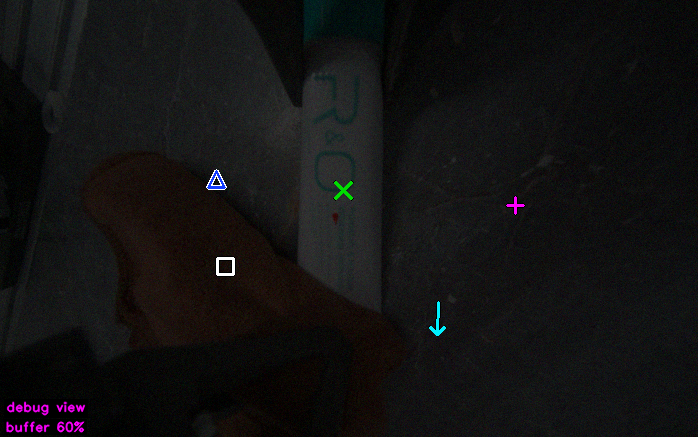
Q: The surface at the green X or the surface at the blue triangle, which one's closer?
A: the surface at the green X
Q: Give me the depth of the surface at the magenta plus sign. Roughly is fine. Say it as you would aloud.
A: ninety-eight millimetres
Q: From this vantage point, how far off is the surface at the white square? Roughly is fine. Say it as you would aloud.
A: one hundred ten millimetres
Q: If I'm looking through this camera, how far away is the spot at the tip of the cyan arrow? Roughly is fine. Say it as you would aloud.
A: one hundred twenty-two millimetres
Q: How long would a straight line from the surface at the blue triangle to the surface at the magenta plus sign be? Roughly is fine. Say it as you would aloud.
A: one hundred forty-six millimetres
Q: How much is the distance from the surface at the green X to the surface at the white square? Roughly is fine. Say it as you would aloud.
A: sixty-four millimetres
